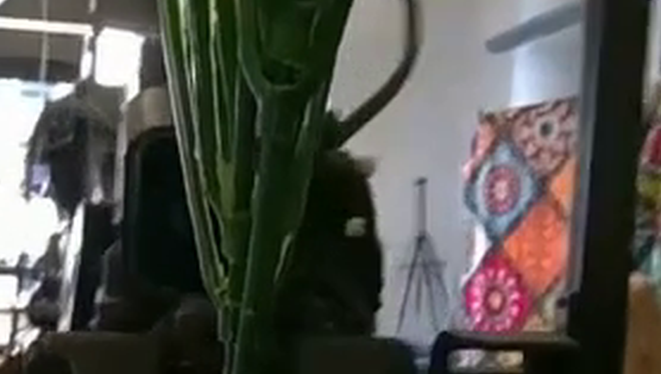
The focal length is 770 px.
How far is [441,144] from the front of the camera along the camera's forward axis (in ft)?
15.478

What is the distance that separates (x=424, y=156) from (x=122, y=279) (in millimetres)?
4524

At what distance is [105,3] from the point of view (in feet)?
14.663

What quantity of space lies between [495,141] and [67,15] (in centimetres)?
246.3

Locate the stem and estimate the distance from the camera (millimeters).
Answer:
(238, 332), 101 millimeters

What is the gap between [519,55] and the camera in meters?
4.646

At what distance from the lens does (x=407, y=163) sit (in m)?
4.689

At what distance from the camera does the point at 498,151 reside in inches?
138.01

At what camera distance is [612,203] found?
0.588 m

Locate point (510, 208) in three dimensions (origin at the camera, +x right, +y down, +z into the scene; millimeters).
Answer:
(706, 100, 3375)

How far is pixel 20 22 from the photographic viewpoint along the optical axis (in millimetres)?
4231

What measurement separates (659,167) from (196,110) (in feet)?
9.409

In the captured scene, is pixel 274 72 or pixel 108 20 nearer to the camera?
pixel 274 72

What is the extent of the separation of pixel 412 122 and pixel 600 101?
4.144 meters

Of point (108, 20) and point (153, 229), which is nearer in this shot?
point (153, 229)

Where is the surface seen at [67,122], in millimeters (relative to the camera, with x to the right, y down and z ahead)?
(-165, -42, 473)

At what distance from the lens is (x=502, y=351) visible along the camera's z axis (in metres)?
0.222

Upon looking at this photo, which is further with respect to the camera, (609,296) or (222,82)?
(609,296)
